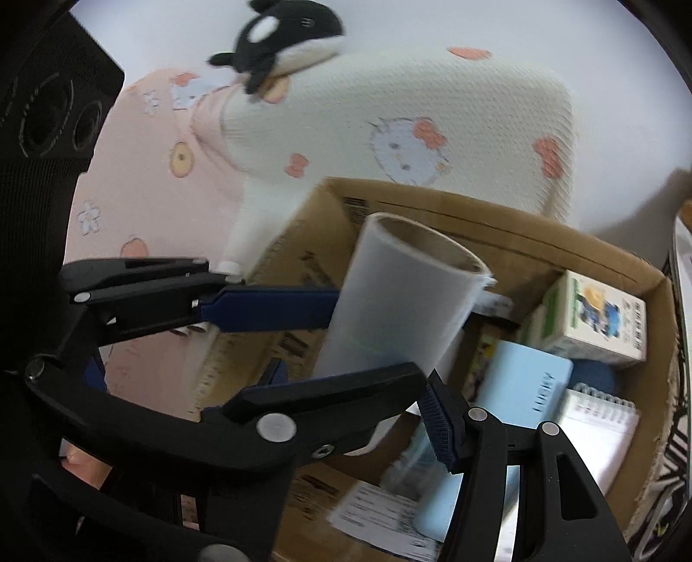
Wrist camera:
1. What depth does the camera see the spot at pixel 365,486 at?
0.184 m
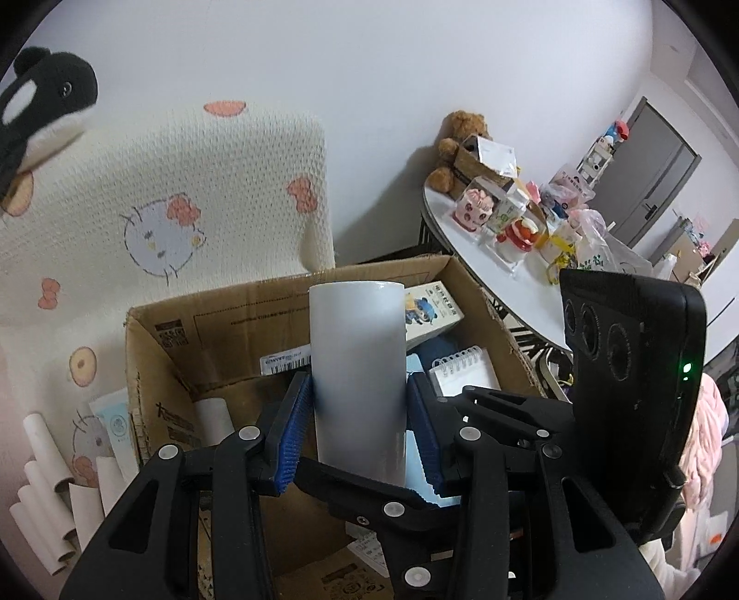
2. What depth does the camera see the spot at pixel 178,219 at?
0.280 m
